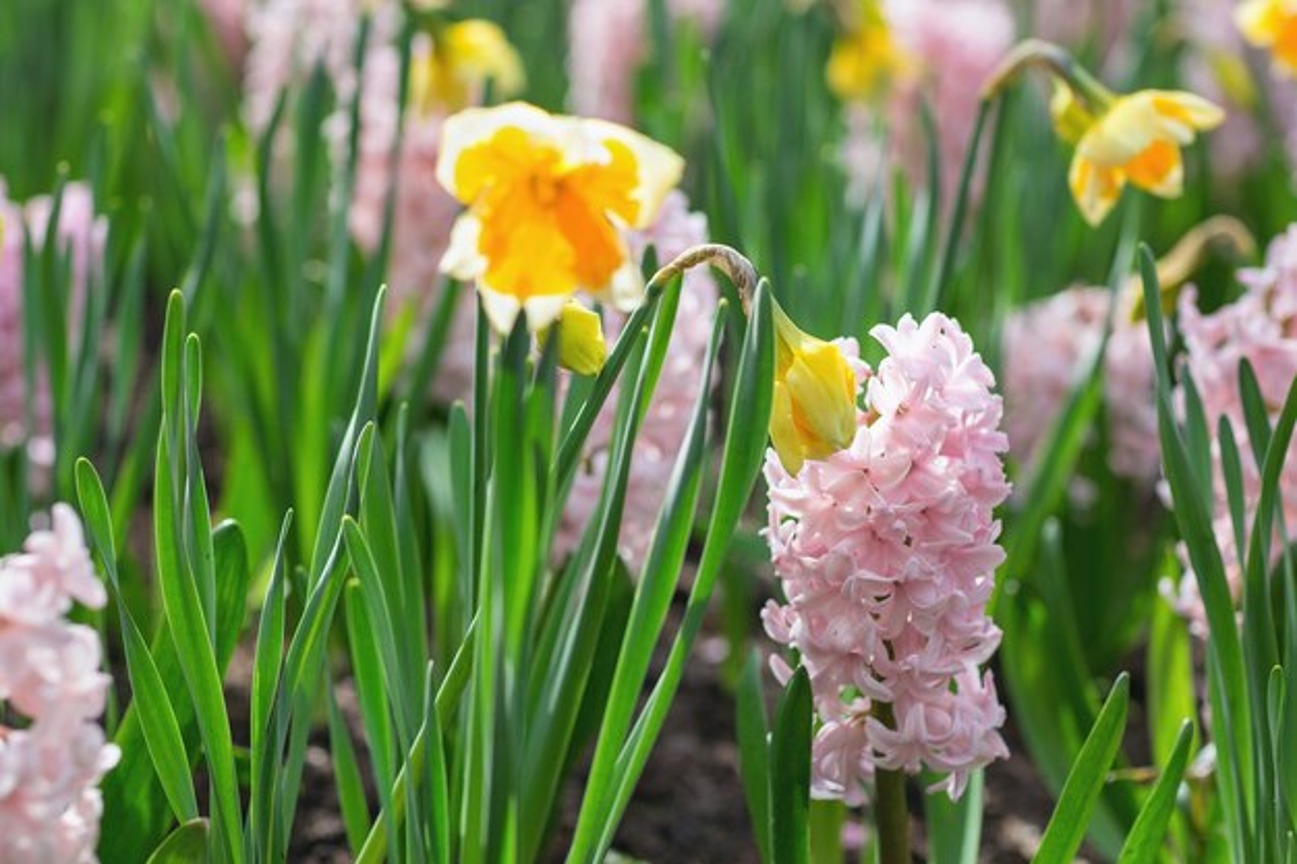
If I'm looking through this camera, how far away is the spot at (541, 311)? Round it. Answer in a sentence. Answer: The spot at (541, 311) sits 90 cm from the camera.
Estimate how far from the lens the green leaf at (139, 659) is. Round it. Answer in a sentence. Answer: The green leaf at (139, 659) is at a depth of 90 cm.
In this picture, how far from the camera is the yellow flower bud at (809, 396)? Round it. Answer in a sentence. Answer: The estimated depth of the yellow flower bud at (809, 396) from the camera is 87 cm.
